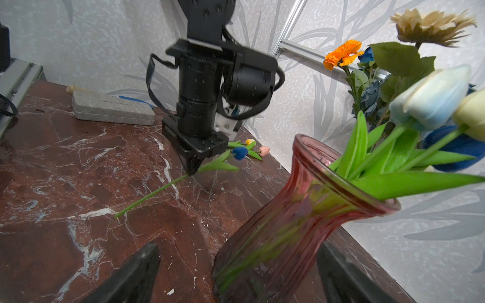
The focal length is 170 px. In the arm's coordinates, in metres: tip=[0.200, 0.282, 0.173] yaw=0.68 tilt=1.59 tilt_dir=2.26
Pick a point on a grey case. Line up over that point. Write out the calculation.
Grey case: at (112, 108)
Where the gripper would land: below the picture
Error right in the picture ≈ -0.253 m
Error up in the picture ≈ 0.337 m
Picture right, in the arm's axes = (cos(yaw), sin(yaw)) = (cos(0.68), sin(0.68)) = (0.778, 0.629)
Picture up, in the arm's axes = (-sin(yaw), cos(yaw)) = (-0.629, 0.778)
Move = error right · picture right + error up · picture up = -0.253 · (0.778, 0.629) + 0.337 · (-0.629, 0.778) = (-0.409, 0.103) m
Target = tip + move = (0.200, 0.282) + (-0.409, 0.103) = (-0.209, 0.385) m
Length of the move = √((-0.409)² + 0.103²) = 0.422 m
Lined up already (within 0.02 m)? 0.422 ≥ 0.02, so no
